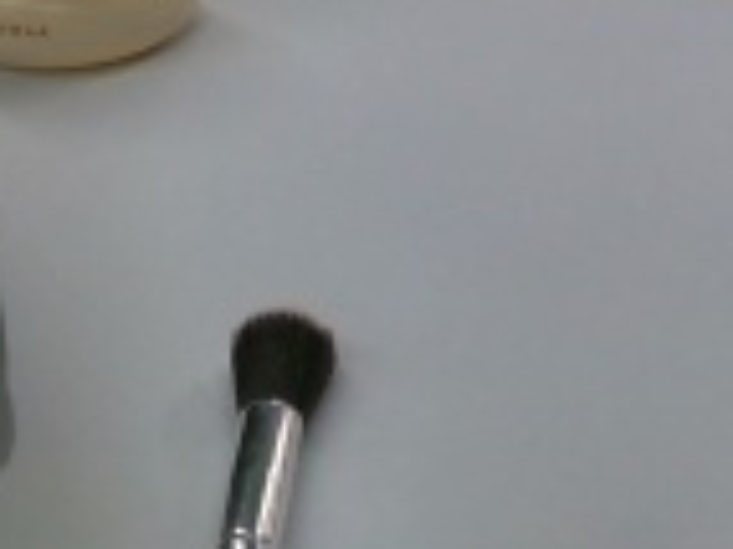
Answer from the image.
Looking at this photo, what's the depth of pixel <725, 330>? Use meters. around 0.280 m
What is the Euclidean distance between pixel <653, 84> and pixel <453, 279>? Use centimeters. around 14.3 cm
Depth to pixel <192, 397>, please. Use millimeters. around 270 mm
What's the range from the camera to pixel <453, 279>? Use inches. around 12.0 in
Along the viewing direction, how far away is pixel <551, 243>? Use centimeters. around 31.5 cm
